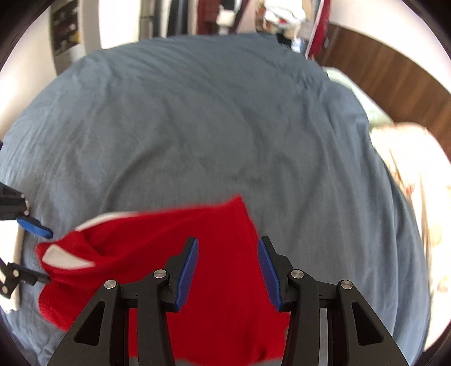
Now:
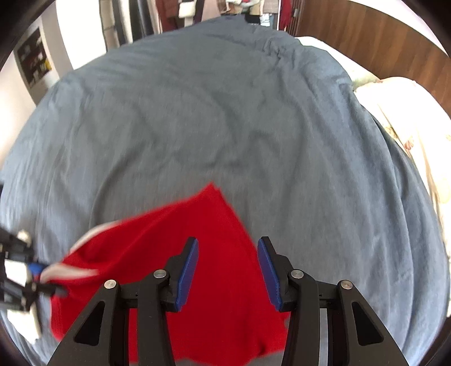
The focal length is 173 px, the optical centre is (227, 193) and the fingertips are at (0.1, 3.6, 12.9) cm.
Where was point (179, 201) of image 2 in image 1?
[201, 206]
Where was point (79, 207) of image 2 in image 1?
[90, 187]
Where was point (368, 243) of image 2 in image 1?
[361, 273]
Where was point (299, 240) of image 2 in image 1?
[304, 260]
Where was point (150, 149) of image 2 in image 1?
[176, 149]
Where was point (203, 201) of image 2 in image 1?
[228, 211]
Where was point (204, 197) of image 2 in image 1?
[230, 207]
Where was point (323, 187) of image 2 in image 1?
[331, 217]
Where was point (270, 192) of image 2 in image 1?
[285, 213]
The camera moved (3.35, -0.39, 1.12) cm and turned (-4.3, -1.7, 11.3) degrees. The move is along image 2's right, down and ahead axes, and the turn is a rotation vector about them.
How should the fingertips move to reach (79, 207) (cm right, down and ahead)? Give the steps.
In image 1: (90, 187)
Lens distortion: too large to triangulate
Depth ≈ 19.7 cm
Right of the camera ≈ -23.4 cm
Down from the camera ≈ 2.2 cm
From the fingertips = (right, down, depth) - fingertips = (-23.4, 2.2, 19.7) - (0.1, 3.6, 12.9) = (-23.5, -1.4, 6.8) cm
Between the fingers? no
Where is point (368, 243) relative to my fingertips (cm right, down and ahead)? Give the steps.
In image 1: (361, 273)
Lens distortion: too large to triangulate
Depth ≈ 16.5 cm
Right of the camera ≈ 18.6 cm
Down from the camera ≈ 6.7 cm
From the fingertips = (right, down, depth) - fingertips = (18.6, 6.7, 16.5) - (0.1, 3.6, 12.9) = (18.5, 3.1, 3.6) cm
Between the fingers? no
